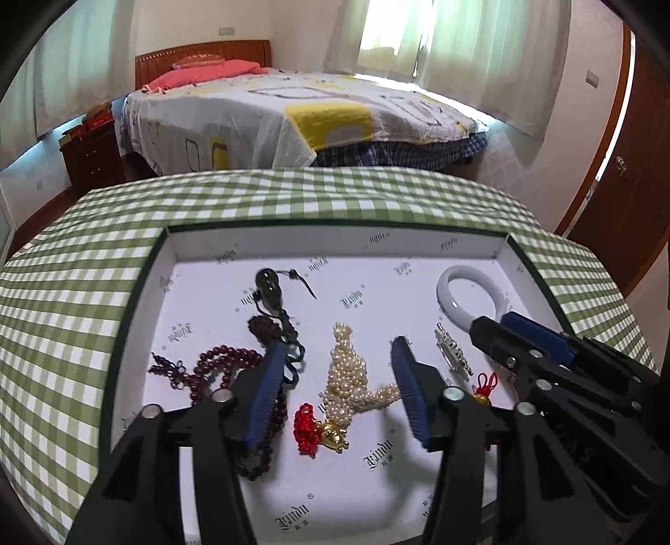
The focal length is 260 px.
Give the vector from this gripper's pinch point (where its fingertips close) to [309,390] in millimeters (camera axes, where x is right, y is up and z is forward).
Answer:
(-16, -29, 9)

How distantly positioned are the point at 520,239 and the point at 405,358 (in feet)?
1.010

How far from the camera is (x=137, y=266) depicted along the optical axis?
183 mm

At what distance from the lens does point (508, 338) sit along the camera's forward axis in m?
0.109

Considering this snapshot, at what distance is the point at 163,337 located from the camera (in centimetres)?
14.3

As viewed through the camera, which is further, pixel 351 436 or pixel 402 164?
pixel 402 164

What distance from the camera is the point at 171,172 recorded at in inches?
30.62

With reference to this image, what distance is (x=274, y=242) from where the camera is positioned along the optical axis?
0.198m

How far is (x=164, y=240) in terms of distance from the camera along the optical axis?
16.6cm

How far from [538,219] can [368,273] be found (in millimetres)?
1714

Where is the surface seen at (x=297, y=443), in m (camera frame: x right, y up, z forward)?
(-0.022, -0.087, 0.117)

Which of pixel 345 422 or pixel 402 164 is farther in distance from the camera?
pixel 402 164

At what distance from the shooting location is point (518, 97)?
895 mm

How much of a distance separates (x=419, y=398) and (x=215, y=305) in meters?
0.148

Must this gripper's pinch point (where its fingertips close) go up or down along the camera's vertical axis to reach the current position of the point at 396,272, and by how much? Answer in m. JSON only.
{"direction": "up", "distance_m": 0.042}

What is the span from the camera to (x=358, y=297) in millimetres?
191

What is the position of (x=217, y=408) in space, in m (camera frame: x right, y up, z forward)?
(-0.038, -0.040, 0.066)

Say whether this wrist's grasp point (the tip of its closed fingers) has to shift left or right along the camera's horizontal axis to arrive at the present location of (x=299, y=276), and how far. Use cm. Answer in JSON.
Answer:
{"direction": "left", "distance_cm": 2.9}

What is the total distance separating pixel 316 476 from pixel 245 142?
1.704 feet

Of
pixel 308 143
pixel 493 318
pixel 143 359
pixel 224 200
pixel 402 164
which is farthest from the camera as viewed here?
pixel 402 164

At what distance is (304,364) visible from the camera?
0.150 metres

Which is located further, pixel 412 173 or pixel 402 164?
pixel 402 164

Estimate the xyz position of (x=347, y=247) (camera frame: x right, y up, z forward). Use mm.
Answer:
(8, 28, 213)

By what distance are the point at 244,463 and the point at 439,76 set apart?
5.965ft

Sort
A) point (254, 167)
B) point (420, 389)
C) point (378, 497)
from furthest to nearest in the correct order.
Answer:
point (254, 167)
point (378, 497)
point (420, 389)

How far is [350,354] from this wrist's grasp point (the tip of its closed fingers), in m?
0.011

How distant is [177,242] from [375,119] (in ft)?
1.617
